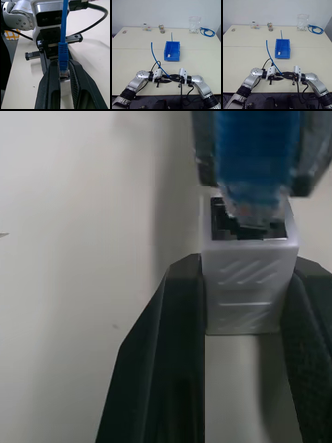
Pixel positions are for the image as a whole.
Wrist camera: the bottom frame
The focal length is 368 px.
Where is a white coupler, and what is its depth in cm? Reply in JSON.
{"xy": [249, 278], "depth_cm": 8.1}
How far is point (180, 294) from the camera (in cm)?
7.3
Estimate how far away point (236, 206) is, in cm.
6.7
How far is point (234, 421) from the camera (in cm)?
8.7
